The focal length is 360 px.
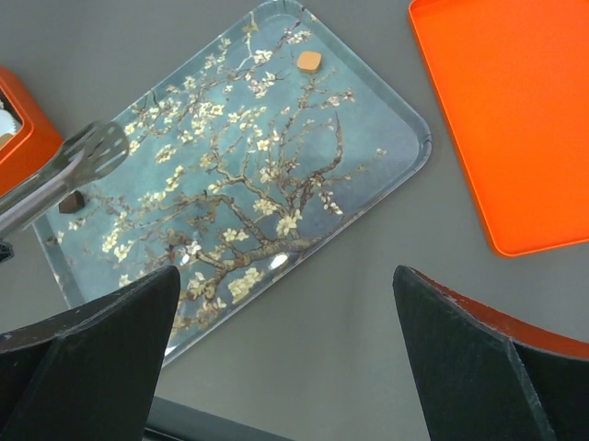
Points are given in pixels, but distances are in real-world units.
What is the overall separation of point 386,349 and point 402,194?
0.525 feet

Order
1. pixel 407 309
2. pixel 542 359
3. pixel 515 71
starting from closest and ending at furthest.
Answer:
pixel 542 359 < pixel 407 309 < pixel 515 71

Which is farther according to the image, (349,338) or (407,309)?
(349,338)

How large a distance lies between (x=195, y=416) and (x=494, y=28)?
1.793ft

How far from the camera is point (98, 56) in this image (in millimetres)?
533

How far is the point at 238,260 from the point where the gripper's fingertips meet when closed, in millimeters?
260

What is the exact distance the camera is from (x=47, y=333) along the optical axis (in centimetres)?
7.8

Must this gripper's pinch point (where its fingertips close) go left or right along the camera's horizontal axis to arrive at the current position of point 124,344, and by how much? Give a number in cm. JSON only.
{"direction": "left", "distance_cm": 4.4}

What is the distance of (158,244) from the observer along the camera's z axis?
1.398 ft

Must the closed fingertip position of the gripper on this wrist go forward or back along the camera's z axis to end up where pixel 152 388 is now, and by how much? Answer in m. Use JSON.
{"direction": "back", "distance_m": 0.028}

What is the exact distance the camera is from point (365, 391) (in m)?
0.345

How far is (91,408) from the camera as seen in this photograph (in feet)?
0.275

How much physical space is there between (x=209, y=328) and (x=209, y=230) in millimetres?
110

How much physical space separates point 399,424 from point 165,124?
43.8cm

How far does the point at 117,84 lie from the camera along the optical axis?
0.511 m

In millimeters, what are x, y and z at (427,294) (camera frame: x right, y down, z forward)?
(42, 22, 113)

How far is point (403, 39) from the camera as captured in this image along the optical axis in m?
0.432

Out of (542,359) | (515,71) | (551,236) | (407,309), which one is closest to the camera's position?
(542,359)

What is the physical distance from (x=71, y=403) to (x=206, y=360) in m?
0.330

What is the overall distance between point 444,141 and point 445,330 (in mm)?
336

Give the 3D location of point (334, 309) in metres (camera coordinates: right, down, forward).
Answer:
(0.041, 0.088, 0.370)

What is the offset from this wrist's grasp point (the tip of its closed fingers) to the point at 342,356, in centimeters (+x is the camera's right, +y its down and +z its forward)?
(5.2, 11.2, 20.8)

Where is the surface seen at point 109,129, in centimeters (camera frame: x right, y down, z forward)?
(-17.3, -8.9, 33.5)

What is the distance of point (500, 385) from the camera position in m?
0.074

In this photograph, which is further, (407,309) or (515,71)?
(515,71)

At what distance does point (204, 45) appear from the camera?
49.5 cm

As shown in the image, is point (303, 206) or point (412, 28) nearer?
point (303, 206)
